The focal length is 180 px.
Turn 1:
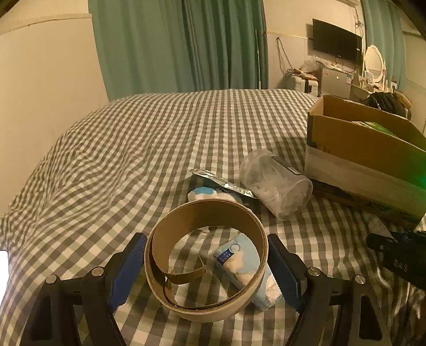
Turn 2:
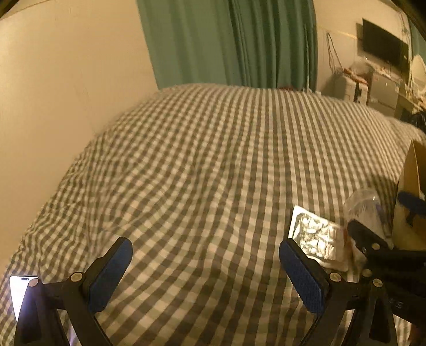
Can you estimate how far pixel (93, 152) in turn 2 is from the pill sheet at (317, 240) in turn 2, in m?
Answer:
0.43
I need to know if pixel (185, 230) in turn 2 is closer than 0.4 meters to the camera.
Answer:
yep
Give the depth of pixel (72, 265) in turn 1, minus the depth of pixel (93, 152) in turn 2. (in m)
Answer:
-0.23
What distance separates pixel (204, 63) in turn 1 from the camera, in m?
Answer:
1.89
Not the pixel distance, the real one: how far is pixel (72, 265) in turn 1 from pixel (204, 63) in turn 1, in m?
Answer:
2.28
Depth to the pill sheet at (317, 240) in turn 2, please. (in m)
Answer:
0.17
